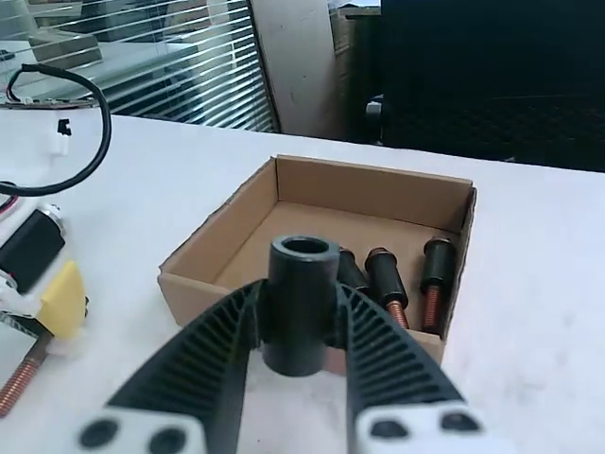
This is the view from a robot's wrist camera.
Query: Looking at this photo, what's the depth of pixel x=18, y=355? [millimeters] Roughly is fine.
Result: Approx. 247 mm
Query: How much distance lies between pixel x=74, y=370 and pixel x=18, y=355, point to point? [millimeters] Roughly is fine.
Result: Approx. 41 mm
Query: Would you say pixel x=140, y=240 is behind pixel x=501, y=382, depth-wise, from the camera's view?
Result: Yes
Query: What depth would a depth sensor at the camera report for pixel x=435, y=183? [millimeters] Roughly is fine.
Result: Approx. 301 mm
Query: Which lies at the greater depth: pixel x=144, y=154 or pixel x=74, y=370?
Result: Pixel x=144, y=154
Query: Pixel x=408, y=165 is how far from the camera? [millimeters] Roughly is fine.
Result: Approx. 386 mm
